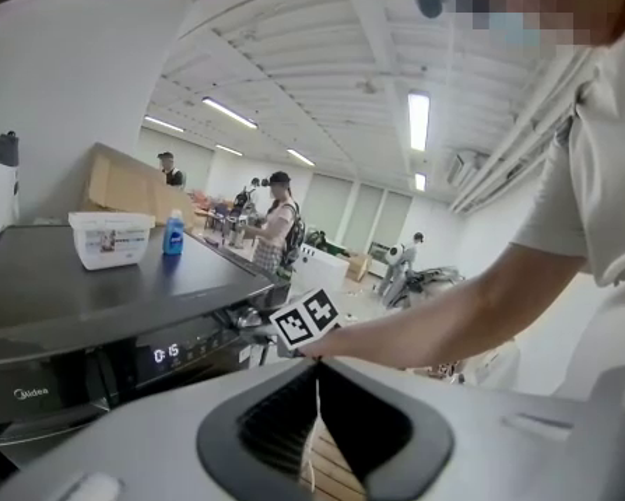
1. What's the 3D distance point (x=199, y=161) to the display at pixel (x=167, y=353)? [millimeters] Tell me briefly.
From point (x=199, y=161) to the display at pixel (x=167, y=353) it is 6052 mm.
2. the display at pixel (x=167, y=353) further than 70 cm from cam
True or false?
False.
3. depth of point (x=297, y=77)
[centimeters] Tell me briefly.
Measured from the camera, point (x=297, y=77) is 224.6 cm away.
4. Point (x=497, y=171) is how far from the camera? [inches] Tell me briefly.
The z-distance from the camera to point (x=497, y=171) is 85.6 in.
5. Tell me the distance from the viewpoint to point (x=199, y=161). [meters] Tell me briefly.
From where the picture was taken, point (x=199, y=161) is about 4.996 m away.
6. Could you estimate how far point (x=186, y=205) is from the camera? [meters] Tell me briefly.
From the viewpoint of this photo, point (x=186, y=205) is 1.050 m away.
